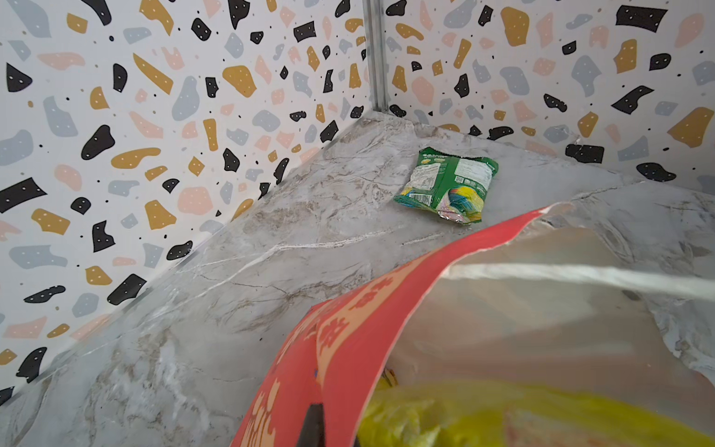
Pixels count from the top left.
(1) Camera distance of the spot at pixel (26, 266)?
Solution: Around 0.375 meters.
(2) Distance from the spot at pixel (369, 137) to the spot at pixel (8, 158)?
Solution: Around 0.570 meters.
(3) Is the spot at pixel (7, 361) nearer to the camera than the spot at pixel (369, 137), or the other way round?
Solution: The spot at pixel (7, 361).
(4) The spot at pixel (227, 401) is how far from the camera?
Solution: Around 0.341 meters.
